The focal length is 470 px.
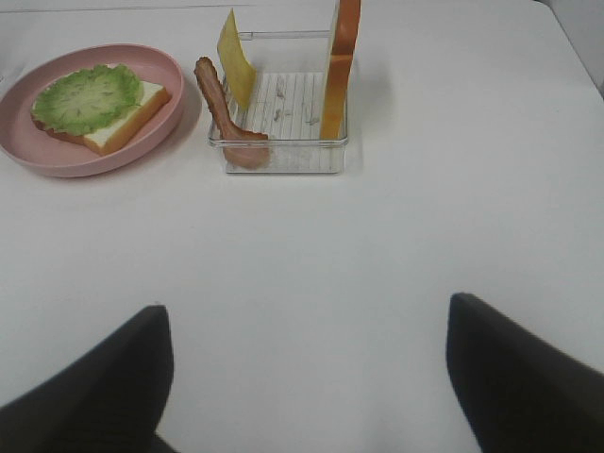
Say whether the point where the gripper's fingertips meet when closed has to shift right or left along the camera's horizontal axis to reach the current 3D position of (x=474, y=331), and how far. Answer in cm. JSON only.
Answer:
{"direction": "right", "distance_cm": 3.7}

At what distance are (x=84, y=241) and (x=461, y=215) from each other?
0.342m

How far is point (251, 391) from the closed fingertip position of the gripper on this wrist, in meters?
0.242

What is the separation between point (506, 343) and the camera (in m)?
0.091

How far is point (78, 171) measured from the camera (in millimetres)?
462

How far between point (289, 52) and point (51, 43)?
338 millimetres

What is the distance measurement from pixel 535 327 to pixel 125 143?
42.1 centimetres

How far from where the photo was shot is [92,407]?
3.11 inches

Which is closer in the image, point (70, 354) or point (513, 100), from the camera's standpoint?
point (70, 354)

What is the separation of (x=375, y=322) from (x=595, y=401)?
0.300 meters

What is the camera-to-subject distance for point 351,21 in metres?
0.410

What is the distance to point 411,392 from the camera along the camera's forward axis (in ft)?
1.085

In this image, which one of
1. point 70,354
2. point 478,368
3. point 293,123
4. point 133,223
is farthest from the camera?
point 293,123

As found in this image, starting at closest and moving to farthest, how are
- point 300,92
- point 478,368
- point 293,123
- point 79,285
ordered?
point 478,368 < point 79,285 < point 293,123 < point 300,92

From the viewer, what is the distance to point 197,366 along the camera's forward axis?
35.2 cm

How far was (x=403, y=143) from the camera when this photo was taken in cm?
49.0

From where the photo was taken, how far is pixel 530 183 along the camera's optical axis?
44.5 centimetres

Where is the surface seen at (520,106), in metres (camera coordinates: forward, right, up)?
(0.516, 0.235, 0.112)

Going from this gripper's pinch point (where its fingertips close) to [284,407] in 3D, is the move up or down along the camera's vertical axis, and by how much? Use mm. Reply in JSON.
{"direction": "down", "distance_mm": 106}

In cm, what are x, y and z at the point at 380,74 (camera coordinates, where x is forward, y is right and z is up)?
(56.7, 9.3, 16.2)

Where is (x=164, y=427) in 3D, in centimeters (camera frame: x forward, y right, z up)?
(32.6, -9.5, -14.9)

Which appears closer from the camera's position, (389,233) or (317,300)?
(317,300)

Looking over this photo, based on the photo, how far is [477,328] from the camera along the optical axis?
0.101m

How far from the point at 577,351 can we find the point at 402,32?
0.438m

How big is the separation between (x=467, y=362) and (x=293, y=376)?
10.01 inches

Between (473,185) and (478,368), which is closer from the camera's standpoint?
(478,368)

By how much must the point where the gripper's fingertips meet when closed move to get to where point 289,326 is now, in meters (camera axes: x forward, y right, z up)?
(0.247, -0.011, -0.060)
